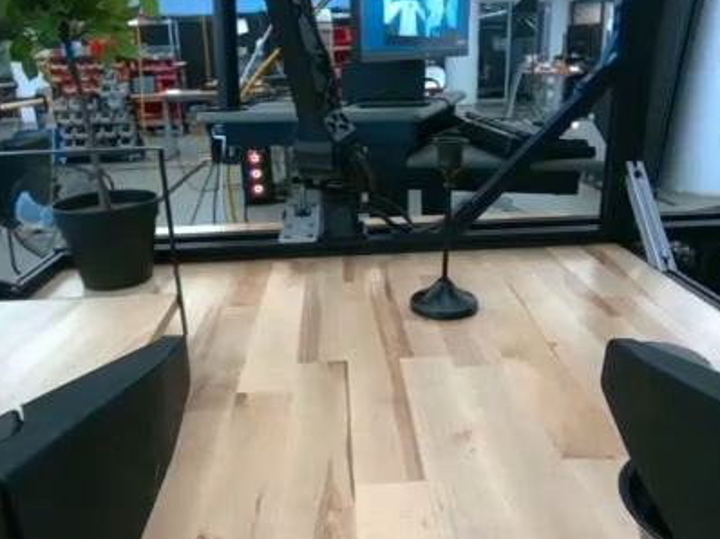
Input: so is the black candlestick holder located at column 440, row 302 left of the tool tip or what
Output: No.
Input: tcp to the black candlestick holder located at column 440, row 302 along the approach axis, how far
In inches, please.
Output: 15.9
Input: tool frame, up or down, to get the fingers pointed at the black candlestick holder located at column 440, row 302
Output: down
